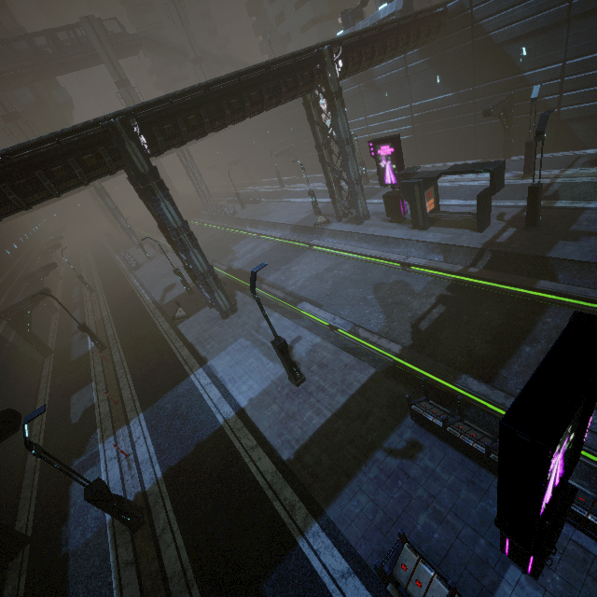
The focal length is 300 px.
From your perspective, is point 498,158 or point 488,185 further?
point 498,158

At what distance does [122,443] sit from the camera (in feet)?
45.7

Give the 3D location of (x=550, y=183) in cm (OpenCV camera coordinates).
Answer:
(1679, -766, 1986)

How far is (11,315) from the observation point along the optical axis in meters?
22.8

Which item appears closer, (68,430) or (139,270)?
(68,430)

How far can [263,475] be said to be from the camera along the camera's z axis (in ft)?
34.1

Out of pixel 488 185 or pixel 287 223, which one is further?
pixel 287 223

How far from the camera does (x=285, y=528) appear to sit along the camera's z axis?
348 inches

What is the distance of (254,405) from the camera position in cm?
1310

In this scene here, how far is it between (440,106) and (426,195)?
14539mm

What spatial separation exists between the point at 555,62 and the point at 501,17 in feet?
16.6

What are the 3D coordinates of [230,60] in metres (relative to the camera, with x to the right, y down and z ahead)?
(-13.18, -46.43, 58.16)

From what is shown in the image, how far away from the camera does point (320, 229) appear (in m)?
27.7

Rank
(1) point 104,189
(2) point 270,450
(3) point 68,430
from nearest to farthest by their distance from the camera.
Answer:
1. (2) point 270,450
2. (3) point 68,430
3. (1) point 104,189

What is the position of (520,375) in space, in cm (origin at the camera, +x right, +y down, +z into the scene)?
(838, 291, 1129)

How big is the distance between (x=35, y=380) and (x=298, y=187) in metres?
36.4

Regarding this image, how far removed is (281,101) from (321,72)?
3.39m

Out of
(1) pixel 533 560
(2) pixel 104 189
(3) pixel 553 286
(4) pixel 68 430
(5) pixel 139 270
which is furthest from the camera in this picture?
(2) pixel 104 189

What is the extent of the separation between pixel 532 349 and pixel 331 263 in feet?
46.9

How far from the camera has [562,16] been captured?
759 inches

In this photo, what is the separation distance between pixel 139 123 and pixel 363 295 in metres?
14.8

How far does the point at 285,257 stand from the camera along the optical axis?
27500 millimetres

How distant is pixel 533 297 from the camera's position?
13867mm
